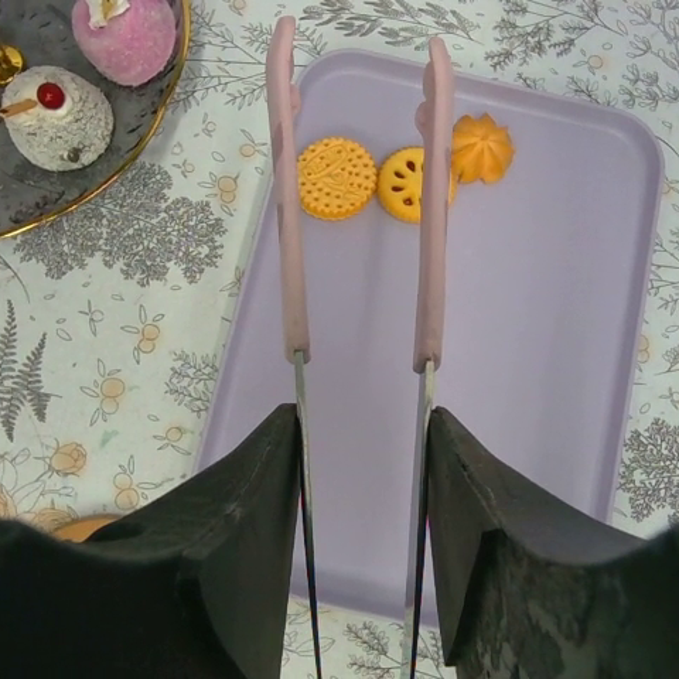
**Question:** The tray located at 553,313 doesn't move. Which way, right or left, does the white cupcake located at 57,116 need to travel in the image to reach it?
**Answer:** right

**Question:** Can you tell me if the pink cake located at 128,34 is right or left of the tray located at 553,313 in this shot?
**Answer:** left

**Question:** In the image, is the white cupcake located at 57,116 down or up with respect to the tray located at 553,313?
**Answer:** up

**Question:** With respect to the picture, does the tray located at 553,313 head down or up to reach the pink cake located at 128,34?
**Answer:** up

